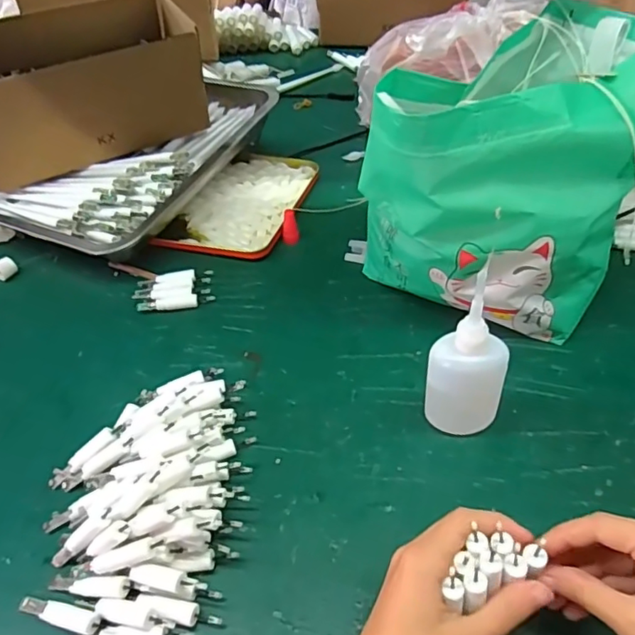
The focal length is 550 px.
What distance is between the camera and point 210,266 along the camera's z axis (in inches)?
24.18

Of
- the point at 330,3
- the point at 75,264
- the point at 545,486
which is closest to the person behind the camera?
the point at 545,486

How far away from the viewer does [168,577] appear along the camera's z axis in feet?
1.216

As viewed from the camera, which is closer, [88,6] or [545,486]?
[545,486]

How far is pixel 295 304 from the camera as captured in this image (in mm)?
567

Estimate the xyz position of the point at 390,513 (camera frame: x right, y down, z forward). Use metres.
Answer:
(0.053, 0.142, 0.404)

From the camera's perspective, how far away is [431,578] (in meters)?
0.309

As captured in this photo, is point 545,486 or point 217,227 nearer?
point 545,486

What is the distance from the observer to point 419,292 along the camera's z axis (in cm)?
52.6

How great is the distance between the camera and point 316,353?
0.520 metres

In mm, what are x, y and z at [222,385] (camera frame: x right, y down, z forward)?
(-80, 57, 475)

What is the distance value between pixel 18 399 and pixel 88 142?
0.326 meters

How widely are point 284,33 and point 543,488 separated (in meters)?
0.995

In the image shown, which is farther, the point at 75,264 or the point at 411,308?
the point at 75,264

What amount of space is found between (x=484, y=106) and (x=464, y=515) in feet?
0.865

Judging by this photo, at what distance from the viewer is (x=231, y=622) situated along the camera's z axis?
366 mm

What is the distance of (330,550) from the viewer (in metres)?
0.389

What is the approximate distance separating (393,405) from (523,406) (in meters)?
0.107

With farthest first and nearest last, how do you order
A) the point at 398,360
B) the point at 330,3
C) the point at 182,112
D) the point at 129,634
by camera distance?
the point at 330,3 → the point at 182,112 → the point at 398,360 → the point at 129,634

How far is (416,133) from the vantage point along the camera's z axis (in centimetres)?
36.6

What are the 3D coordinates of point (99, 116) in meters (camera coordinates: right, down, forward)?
(-0.256, -0.236, 0.651)

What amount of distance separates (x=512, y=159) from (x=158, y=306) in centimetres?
36.9

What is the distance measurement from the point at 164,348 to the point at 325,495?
0.723ft
